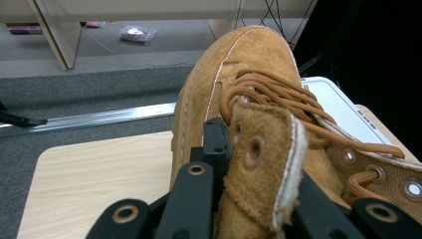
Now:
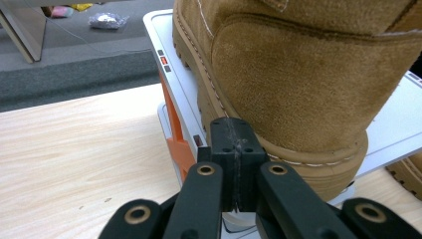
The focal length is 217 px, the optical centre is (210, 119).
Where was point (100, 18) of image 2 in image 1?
[130, 31]
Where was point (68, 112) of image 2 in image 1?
[115, 150]
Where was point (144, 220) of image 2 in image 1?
on the gripper
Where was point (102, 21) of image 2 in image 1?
[131, 34]
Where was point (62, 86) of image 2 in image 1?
[90, 94]
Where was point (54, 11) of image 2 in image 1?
[89, 22]
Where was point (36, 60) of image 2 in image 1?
[69, 67]
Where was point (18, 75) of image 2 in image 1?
[52, 80]
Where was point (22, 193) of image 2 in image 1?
[79, 225]
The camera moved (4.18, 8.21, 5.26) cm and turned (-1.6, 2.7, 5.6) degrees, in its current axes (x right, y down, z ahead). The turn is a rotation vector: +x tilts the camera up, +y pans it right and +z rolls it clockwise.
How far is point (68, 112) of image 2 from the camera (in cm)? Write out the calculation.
Same point in image 1: (115, 150)
Lens distortion: small
Without the rotation = (115, 150) rotated by (1.6, -2.7, -5.6) degrees = (106, 154)
Shift in y = 154 - 112 = 42 px
Pixels from centre = 154 - 119 = 35 px
Depth = (focal length * move down - pixels from centre * move ahead) / shift = (217 * 8.21 - 35 * 5.26) / 42 = (1781.57 - 184.1) / 42 = 1597.47 / 42 = 38.0 cm
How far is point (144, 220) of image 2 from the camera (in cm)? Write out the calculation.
Same point in image 1: it moves with the camera, so can't triangulate
Depth by eye ≈ 5.4 cm
